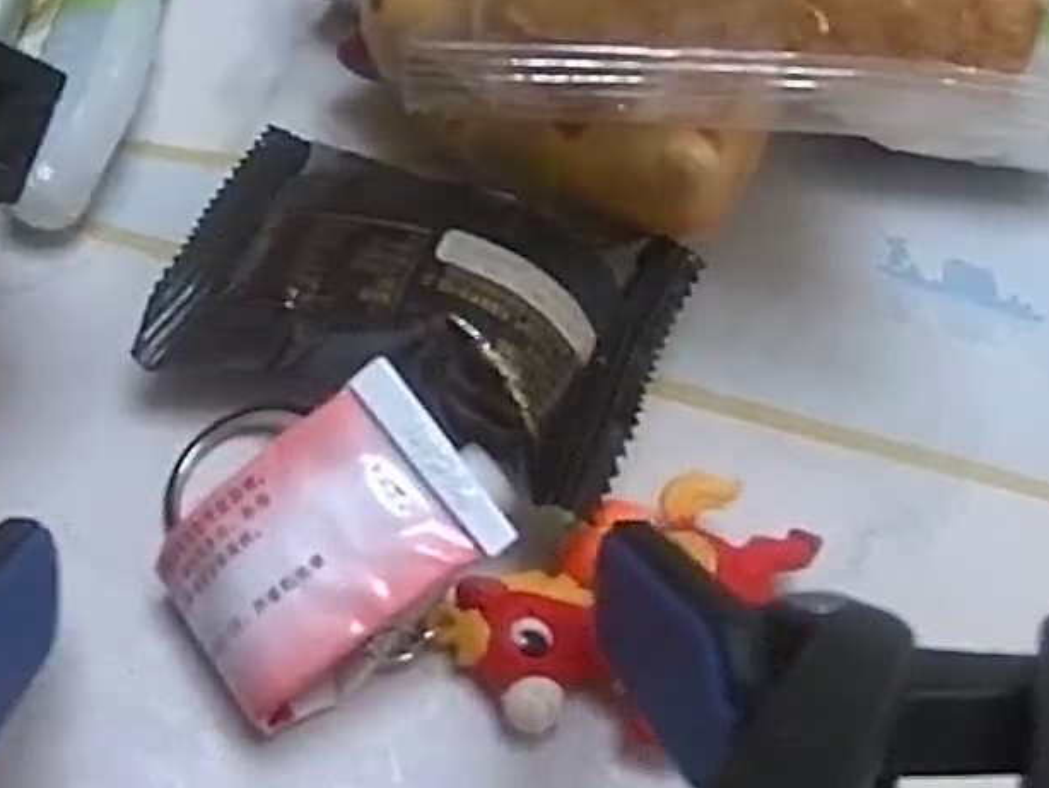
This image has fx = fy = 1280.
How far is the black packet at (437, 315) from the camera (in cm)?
20.3
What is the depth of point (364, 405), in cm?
14.9
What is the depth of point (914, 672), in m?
0.086
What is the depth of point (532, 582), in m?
0.174
